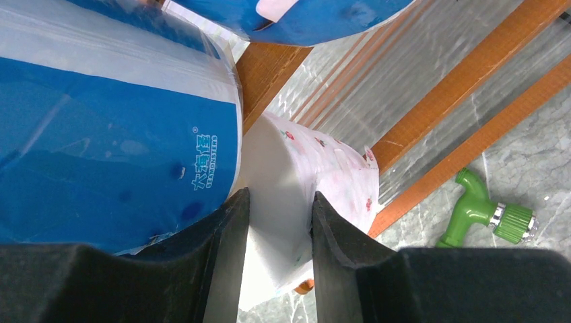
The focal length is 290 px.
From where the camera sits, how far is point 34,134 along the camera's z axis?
6.1 cm

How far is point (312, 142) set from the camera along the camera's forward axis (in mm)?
158

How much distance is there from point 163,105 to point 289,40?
4.4 centimetres

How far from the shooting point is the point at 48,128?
0.06m

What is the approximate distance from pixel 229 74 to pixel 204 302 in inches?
3.03

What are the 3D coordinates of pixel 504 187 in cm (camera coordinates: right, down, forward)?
(23.4, 3.0, 31.6)

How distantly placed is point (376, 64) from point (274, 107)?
16.5cm

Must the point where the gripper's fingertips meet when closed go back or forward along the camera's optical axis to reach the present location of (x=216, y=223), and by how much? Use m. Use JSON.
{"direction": "back", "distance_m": 0.051}

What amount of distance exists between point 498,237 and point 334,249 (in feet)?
1.10

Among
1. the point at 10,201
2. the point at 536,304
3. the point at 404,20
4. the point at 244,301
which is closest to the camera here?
the point at 536,304

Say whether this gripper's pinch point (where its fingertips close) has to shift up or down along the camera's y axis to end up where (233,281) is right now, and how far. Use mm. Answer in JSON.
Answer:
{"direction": "down", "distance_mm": 26}

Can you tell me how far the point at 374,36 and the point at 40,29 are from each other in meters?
0.38

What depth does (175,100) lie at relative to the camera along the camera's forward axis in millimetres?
88

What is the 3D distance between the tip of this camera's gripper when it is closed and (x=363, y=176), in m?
0.07

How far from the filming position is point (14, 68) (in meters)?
0.06

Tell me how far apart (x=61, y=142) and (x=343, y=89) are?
0.37 metres

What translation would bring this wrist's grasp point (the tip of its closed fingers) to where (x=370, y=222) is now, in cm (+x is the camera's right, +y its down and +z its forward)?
(6.3, 2.6, 6.2)

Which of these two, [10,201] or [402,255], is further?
[10,201]

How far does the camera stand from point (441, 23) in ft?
1.11

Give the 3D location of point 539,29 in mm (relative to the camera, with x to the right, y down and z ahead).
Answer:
(153, -80, 178)

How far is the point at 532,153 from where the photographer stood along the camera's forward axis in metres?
0.30

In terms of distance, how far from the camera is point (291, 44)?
99 mm

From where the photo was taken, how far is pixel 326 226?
0.310 ft

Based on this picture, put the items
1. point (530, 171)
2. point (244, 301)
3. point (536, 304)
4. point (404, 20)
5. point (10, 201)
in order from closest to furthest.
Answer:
point (536, 304)
point (10, 201)
point (244, 301)
point (530, 171)
point (404, 20)

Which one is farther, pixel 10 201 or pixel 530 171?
pixel 530 171

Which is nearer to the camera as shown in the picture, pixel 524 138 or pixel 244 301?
pixel 244 301

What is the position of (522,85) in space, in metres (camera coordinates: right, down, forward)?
(0.242, -0.078, 0.301)
